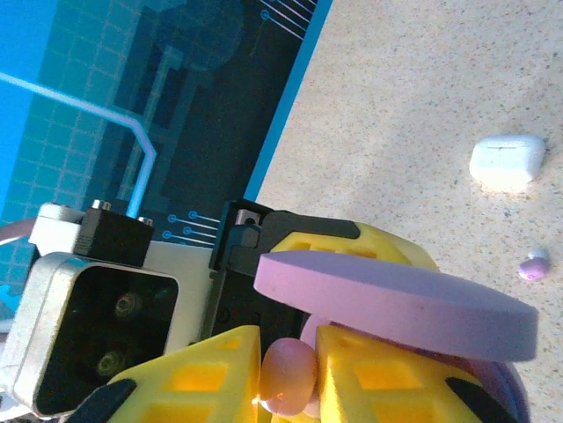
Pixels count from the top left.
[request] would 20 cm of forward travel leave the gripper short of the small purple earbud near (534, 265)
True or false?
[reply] false
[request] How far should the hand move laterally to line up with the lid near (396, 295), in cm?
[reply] 1.8 to the right
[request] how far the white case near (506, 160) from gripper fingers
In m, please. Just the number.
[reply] 0.308
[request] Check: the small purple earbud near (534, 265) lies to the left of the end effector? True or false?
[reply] false
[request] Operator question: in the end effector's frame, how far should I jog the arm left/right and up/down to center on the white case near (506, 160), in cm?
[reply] 20.1 to the right, 2.1 down
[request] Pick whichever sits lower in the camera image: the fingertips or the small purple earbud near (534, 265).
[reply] the fingertips
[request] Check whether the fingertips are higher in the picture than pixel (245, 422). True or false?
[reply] true
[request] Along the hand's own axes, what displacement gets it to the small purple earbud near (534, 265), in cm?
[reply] 20.5 to the right, 9.0 down, 16.7 forward
